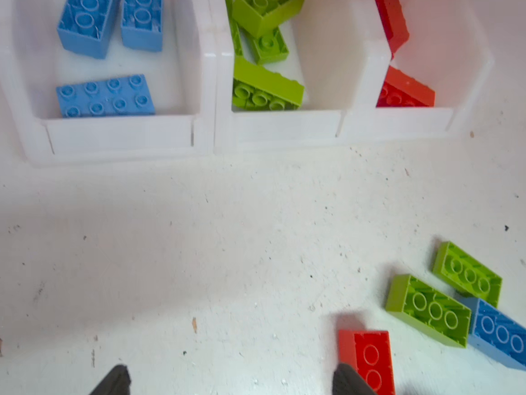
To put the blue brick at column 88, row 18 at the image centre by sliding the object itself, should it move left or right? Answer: right
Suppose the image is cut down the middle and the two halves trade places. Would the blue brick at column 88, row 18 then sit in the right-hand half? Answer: yes
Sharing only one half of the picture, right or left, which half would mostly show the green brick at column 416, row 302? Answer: right
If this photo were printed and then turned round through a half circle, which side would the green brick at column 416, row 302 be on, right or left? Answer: left
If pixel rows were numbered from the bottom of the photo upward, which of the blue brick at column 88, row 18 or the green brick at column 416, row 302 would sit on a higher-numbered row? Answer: the blue brick
